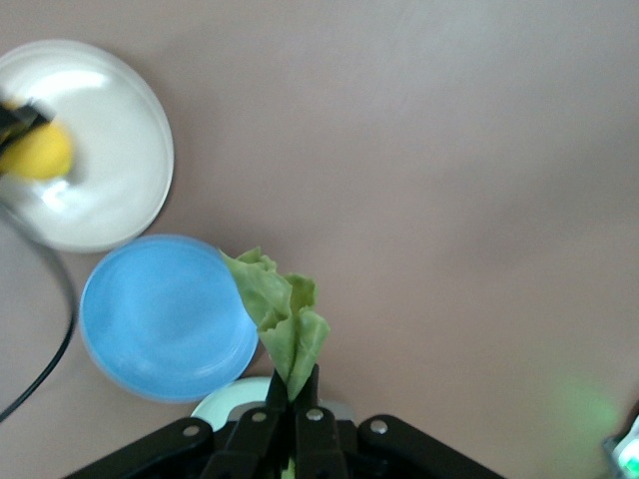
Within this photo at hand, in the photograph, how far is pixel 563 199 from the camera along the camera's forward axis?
1.359ft

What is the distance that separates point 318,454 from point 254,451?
0.017m

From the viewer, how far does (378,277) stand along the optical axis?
431 mm

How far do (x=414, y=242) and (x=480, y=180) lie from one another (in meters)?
0.095

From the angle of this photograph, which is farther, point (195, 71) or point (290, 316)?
point (195, 71)

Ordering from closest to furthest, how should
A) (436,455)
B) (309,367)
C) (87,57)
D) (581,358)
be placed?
(436,455), (309,367), (87,57), (581,358)

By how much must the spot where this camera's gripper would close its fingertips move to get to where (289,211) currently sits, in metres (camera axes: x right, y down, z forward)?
(-0.024, -0.092, 0.246)

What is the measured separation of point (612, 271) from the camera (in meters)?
0.436

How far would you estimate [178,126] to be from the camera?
1.259ft

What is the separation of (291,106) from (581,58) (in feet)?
0.942

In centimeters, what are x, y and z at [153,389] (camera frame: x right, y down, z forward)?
(-18.3, 16.1, 41.5)

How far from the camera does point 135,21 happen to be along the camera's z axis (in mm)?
356

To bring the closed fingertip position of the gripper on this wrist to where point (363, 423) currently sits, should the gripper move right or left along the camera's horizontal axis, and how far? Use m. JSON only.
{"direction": "right", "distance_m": 0.023}

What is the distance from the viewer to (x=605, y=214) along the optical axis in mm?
417

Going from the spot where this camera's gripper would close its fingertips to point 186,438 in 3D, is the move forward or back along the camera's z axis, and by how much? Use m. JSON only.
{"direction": "back", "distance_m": 0.059}

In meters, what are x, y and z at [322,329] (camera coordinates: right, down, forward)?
(0.000, 0.032, 0.139)

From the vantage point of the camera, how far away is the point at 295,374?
0.447 feet

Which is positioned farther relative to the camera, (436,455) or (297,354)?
(297,354)

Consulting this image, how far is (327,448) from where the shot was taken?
95 millimetres

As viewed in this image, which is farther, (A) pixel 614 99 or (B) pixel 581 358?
(B) pixel 581 358

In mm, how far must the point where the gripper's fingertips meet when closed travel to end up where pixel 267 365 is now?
282

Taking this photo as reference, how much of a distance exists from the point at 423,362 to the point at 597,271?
22.4 cm

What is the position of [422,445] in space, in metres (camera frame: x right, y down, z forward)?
(0.026, 0.054, 0.100)

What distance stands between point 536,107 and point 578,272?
195 millimetres

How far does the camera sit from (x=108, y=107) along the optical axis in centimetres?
36.7

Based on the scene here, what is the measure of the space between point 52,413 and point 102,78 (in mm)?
389

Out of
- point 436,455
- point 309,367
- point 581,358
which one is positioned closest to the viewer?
point 436,455
